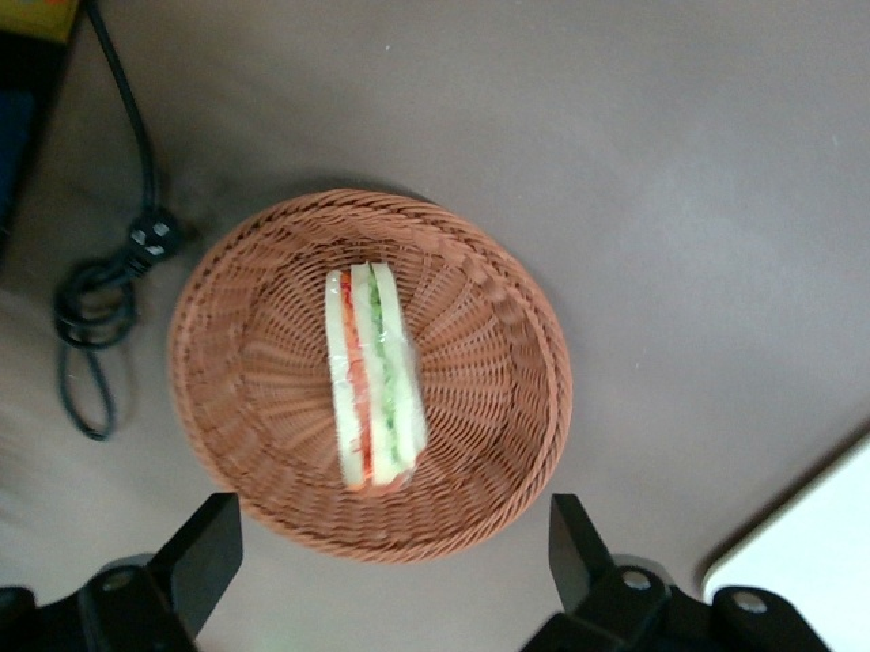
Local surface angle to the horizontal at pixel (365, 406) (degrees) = 41
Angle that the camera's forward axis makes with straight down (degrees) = 20
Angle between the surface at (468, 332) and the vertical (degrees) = 77
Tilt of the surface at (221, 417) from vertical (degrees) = 33
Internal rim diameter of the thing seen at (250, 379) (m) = 0.272
